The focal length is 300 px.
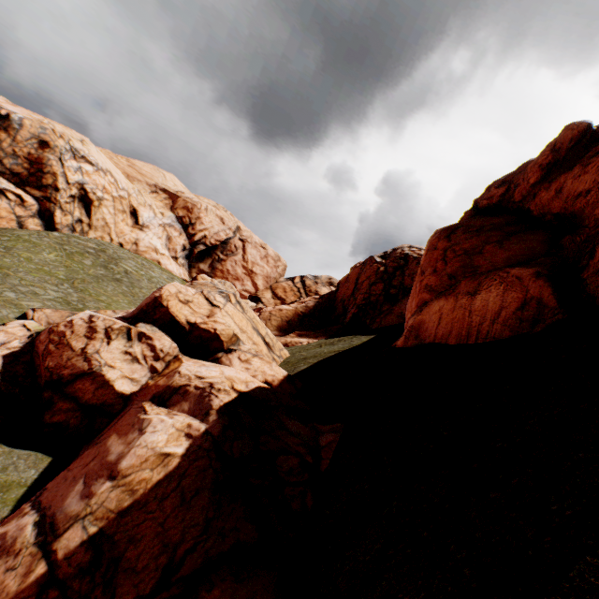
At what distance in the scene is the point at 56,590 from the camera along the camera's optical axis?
5680 mm

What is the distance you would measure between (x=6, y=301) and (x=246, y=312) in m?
14.2

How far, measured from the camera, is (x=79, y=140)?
37.7m

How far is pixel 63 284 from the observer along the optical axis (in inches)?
919

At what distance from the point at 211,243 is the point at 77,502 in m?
54.3

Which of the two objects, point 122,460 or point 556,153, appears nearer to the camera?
point 122,460

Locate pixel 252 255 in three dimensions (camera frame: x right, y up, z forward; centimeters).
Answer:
(-1017, 956, 6444)

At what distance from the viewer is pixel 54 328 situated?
515 inches

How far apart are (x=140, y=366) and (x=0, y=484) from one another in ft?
17.2

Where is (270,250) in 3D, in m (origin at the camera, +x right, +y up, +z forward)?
(-6.52, 11.23, 68.44)

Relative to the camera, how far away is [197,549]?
637 centimetres

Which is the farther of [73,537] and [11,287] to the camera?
[11,287]

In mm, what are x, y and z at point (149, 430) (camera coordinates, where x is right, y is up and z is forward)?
(-4161, -3617, 8297)

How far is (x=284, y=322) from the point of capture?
34250 millimetres

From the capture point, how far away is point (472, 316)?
11445mm

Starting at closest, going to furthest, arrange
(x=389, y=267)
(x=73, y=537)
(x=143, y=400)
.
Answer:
1. (x=73, y=537)
2. (x=143, y=400)
3. (x=389, y=267)

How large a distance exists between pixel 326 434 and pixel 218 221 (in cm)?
5528

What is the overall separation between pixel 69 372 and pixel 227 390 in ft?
21.7

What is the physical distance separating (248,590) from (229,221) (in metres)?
60.1

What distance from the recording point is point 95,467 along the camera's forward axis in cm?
779

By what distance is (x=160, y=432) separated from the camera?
828 centimetres

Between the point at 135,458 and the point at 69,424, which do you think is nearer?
the point at 135,458

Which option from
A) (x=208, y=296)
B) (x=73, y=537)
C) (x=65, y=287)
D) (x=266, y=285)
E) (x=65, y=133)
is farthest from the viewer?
(x=266, y=285)
